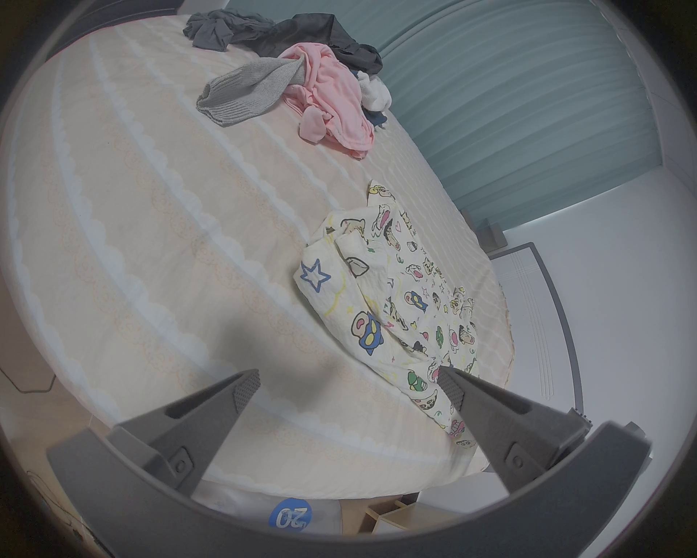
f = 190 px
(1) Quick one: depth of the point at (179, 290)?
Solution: About 10.5 cm.
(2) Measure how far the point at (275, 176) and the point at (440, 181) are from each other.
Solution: About 156.1 cm.
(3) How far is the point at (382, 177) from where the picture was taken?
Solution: About 39.8 cm.
